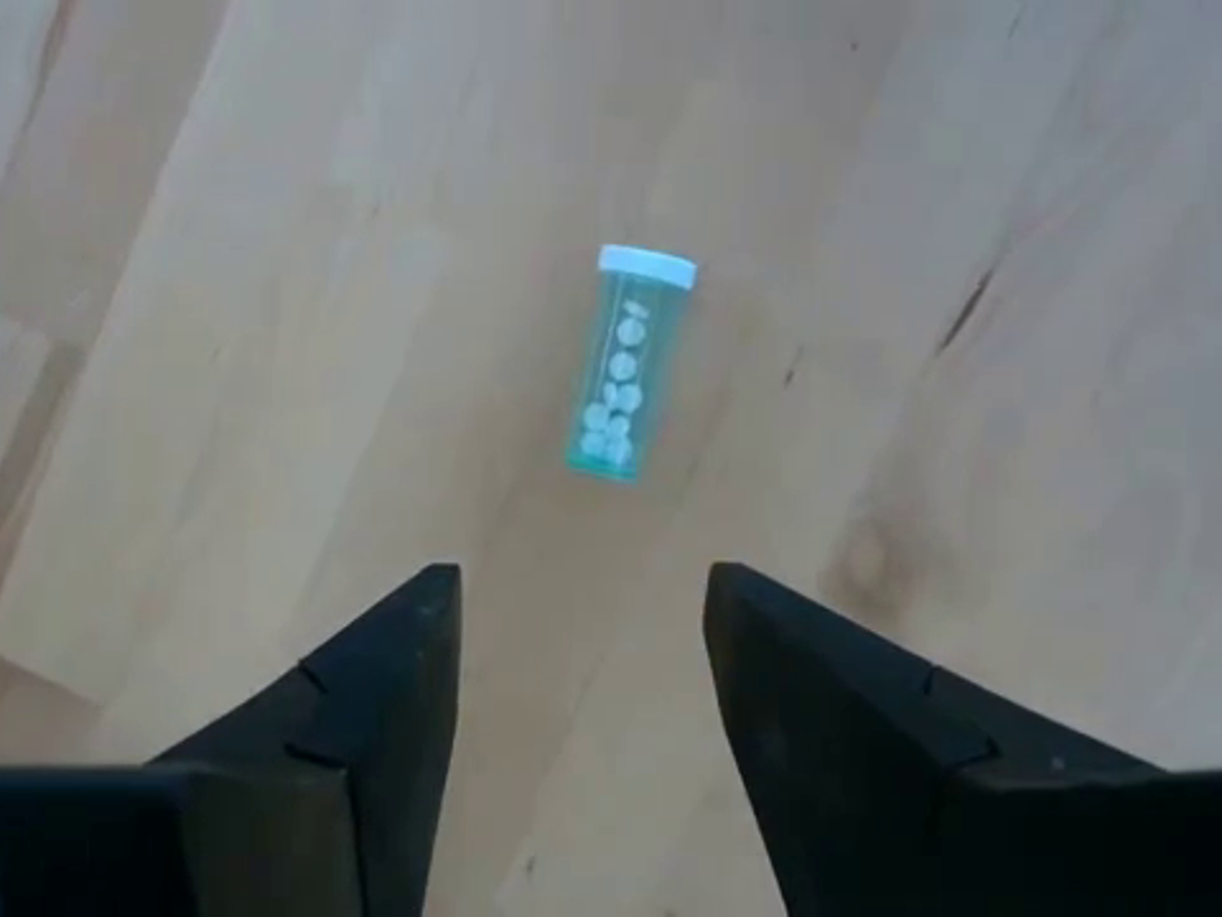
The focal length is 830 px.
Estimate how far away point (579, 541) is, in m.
0.252
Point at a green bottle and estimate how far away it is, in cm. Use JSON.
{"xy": [619, 362], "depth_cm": 23.1}
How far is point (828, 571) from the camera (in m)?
0.246
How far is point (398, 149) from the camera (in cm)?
24.9
